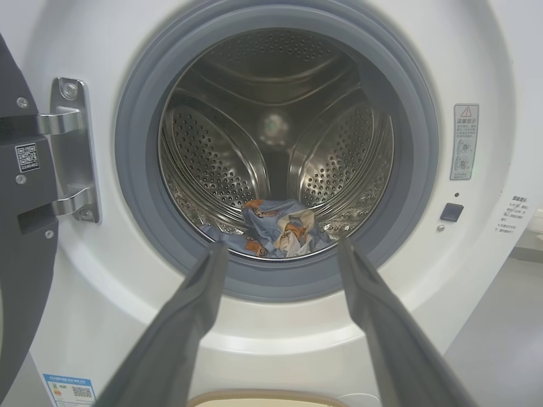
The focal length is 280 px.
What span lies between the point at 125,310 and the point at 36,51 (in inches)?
10.76

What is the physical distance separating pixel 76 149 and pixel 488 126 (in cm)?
40.2

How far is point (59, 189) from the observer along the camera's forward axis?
0.854 ft

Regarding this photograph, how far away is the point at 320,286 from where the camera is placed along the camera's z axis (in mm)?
352

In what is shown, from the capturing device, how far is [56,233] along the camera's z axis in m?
0.252

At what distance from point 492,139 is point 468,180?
4.9 cm

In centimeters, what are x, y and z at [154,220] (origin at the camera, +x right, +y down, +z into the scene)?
(-12.5, 1.8, 30.3)

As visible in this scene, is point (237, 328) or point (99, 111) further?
point (237, 328)

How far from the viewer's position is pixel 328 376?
1.327 feet

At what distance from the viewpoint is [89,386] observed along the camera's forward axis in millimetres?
397

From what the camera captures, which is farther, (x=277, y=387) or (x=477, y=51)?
(x=277, y=387)

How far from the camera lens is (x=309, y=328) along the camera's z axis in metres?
0.384

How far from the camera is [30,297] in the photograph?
23.9 cm

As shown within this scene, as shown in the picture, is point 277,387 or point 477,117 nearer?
point 477,117

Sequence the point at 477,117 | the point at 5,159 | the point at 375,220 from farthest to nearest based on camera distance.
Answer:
the point at 375,220 → the point at 477,117 → the point at 5,159

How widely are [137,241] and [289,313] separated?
0.693ft

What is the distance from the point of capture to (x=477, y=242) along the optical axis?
308 mm

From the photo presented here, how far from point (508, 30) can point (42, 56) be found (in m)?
0.388

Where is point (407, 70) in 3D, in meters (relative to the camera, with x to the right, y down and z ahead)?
(0.124, -0.121, 0.239)

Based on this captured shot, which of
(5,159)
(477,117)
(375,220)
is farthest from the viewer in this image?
(375,220)

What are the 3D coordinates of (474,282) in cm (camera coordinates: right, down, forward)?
(25.9, 10.2, 33.4)

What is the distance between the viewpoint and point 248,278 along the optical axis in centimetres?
36.1

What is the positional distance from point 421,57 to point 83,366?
0.539 meters
